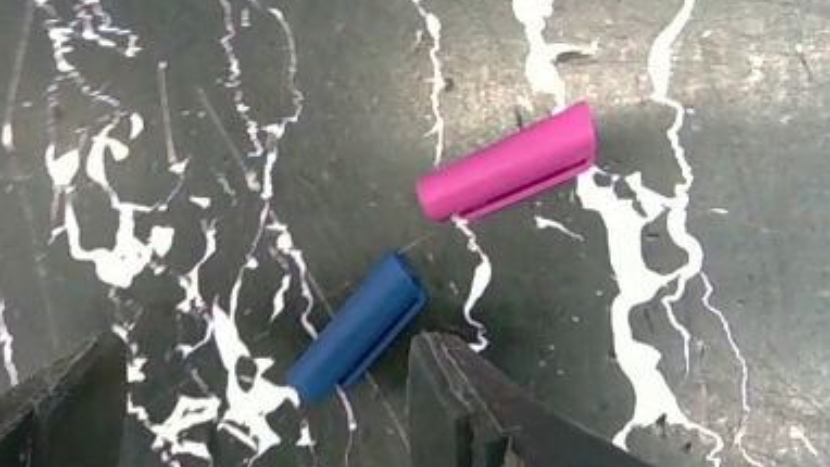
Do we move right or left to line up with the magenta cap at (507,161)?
right
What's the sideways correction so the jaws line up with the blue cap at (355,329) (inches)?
right: 0.7 inches
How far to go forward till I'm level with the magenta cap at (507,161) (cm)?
about 5.3 centimeters
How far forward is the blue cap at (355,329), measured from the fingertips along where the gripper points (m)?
about 0.034 meters
